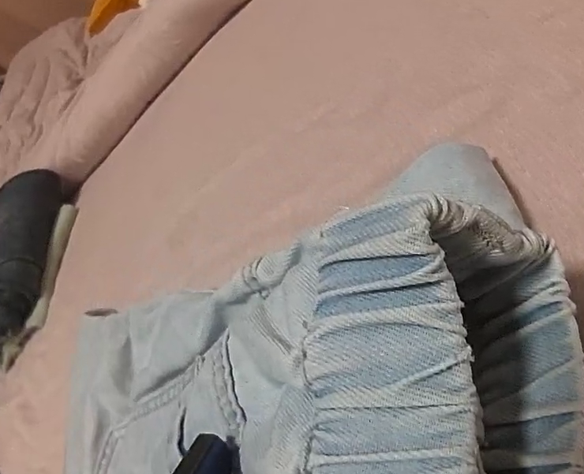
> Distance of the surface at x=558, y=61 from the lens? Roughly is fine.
~12 cm
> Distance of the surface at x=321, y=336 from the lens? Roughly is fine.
~7 cm
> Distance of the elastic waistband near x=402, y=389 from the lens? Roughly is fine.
~7 cm
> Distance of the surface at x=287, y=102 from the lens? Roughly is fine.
~23 cm
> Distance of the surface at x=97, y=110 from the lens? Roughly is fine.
~50 cm
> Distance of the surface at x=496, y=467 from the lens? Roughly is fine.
~7 cm
